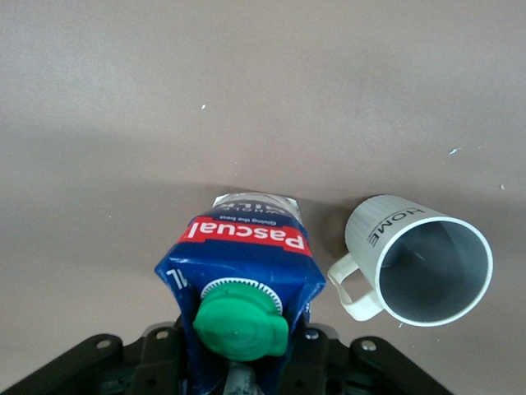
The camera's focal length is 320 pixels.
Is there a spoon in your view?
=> No, there isn't.
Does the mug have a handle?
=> Yes, it does.
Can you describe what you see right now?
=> A blue and red Pascual carton with a green cap is between my gripper's black fingers, next to a white mug lying on its side on a plain greyish surface.
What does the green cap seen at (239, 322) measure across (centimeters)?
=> 3.3
